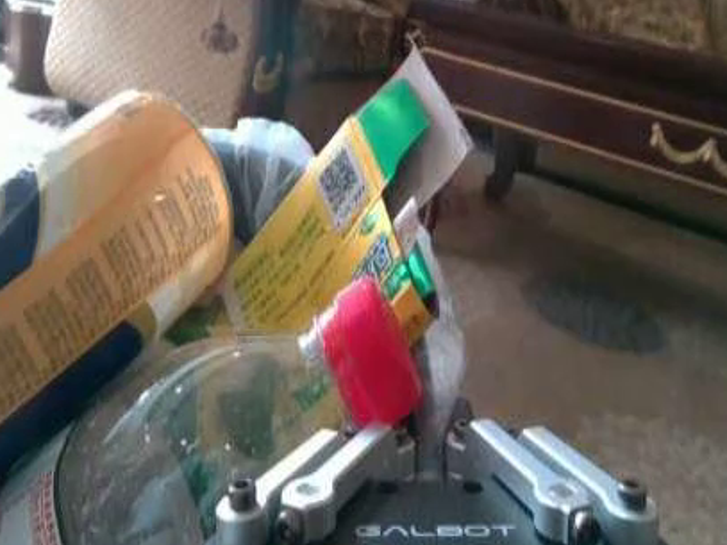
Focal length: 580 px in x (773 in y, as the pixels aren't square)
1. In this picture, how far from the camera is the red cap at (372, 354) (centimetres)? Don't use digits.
sixteen centimetres
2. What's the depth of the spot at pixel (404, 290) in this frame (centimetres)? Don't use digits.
eighteen centimetres
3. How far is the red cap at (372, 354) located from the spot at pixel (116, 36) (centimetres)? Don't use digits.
one hundred ninety centimetres
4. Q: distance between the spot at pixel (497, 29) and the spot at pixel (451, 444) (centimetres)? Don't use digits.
one hundred thirty-two centimetres
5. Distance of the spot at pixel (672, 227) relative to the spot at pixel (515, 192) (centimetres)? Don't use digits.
sixty-four centimetres
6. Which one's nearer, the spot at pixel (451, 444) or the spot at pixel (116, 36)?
the spot at pixel (451, 444)
